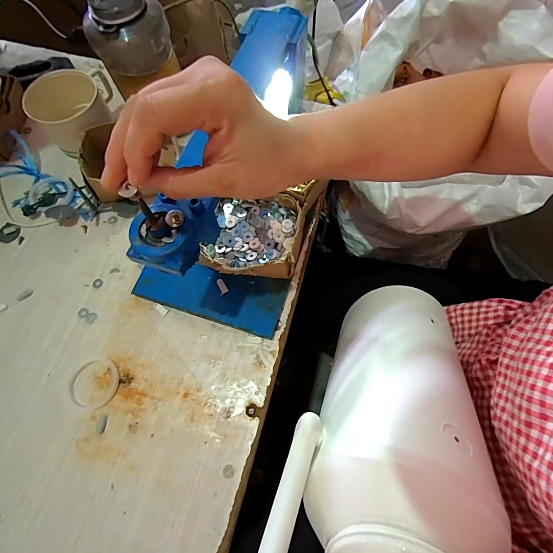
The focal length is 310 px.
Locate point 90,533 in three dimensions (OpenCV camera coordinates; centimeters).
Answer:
(-19.5, 27.1, 33.0)

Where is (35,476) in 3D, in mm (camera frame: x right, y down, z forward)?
(-271, 225, 353)

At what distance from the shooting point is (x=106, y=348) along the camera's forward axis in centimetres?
40.3

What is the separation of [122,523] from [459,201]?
2.033 ft

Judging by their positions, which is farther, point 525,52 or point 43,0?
point 43,0

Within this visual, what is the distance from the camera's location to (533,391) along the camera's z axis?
0.24 meters

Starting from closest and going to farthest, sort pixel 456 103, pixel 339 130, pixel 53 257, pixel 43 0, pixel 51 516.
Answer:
pixel 339 130 < pixel 456 103 < pixel 51 516 < pixel 53 257 < pixel 43 0

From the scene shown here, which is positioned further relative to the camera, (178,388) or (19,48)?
(19,48)

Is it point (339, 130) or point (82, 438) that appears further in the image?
point (82, 438)

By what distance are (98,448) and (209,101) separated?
39.1 centimetres

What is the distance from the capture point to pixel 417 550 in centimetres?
19.9

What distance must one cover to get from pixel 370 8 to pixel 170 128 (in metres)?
1.28

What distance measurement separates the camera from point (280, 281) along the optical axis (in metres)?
0.42

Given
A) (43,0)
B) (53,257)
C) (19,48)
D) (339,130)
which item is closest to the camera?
(339,130)

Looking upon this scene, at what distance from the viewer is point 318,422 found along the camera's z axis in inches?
11.25

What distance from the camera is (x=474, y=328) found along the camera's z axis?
416 mm

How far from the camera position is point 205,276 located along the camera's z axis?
42.6 centimetres

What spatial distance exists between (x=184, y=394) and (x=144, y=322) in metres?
0.11

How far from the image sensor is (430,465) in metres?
0.22

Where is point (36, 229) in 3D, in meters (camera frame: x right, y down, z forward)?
(-0.363, -0.071, 0.473)

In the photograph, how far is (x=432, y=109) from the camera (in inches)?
10.82

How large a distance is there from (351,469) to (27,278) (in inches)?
18.85

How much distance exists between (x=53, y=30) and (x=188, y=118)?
3.840 ft
